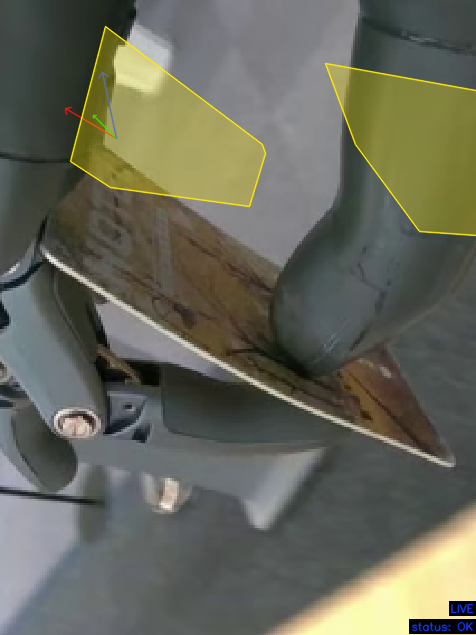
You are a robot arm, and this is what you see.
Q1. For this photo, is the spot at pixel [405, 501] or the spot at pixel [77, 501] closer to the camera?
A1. spot at pixel [405, 501]

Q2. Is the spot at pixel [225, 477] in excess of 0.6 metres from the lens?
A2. Yes.

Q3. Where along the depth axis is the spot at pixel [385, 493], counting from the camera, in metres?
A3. 1.21

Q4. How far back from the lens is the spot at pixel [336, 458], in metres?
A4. 1.34

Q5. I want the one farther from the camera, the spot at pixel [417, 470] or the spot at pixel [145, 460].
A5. spot at pixel [145, 460]

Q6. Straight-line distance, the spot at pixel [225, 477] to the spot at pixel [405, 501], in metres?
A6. 0.41

